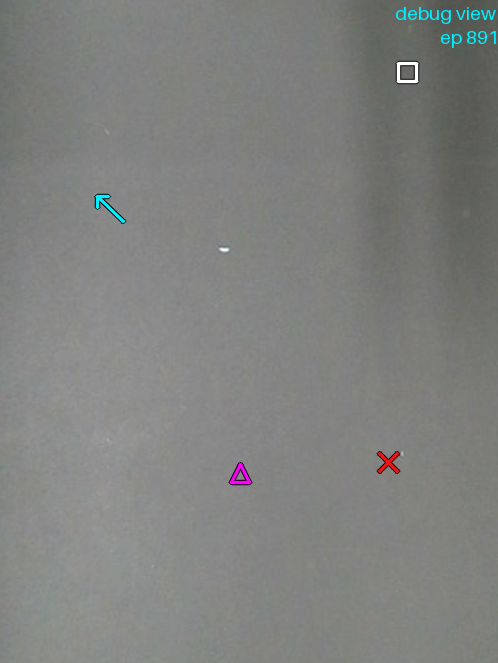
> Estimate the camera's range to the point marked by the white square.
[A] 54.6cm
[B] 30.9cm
A
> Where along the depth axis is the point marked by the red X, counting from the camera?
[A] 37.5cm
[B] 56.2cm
B
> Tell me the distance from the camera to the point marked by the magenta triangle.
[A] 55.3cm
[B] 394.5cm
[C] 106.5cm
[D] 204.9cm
A
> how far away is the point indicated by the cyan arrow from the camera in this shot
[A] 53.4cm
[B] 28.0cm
A
